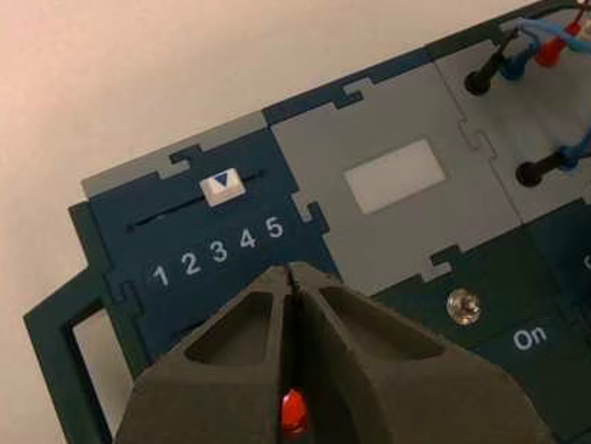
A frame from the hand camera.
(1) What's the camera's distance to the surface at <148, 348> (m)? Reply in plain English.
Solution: Approximately 0.293 m.
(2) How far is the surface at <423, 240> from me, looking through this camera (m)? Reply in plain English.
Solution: 0.324 m, roughly.
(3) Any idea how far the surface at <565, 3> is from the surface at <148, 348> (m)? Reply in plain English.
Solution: It comes to 0.302 m.
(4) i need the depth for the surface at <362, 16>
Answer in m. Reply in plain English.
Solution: Depth: 0.442 m.
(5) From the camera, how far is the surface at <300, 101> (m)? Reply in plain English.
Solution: That's 0.331 m.
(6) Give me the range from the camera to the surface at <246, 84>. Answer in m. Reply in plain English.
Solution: Around 0.418 m.
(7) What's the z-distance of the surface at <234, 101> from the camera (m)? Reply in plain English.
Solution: That's 0.415 m.
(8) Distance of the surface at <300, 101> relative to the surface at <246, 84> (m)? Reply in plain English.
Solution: Just about 0.100 m.
